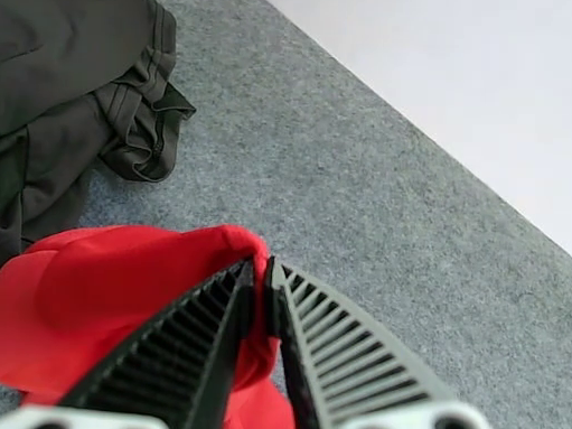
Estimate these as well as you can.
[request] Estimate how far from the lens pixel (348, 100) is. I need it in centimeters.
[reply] Roughly 47.3 cm from the viewpoint.
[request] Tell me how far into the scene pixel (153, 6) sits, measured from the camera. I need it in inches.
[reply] Pixel (153, 6) sits about 15.7 in away.
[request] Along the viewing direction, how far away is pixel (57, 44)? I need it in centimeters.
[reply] Approximately 32.2 cm.
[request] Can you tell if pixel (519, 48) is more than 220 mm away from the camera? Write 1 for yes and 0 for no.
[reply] 1
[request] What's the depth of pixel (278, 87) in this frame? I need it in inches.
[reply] It's 17.5 in away.
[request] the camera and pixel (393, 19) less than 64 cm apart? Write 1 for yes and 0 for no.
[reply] 1
